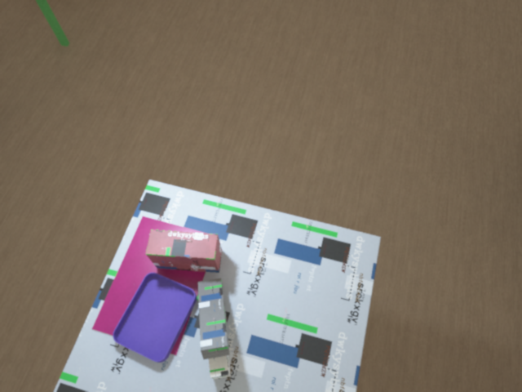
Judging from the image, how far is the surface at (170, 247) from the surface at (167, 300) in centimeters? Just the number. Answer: 16.8
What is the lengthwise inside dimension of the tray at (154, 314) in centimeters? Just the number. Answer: 19.6
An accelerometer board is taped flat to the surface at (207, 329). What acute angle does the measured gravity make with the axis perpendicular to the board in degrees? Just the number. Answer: 24
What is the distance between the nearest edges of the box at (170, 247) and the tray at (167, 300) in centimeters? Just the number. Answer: 2.0
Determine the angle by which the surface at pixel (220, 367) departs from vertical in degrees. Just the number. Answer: 90
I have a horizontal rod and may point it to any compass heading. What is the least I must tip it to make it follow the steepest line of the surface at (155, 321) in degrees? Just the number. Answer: 0
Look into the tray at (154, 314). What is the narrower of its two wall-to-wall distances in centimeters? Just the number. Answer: 15.0
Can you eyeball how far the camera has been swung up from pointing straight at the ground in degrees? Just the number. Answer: 27
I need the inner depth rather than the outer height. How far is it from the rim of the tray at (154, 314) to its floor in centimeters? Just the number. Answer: 2.6
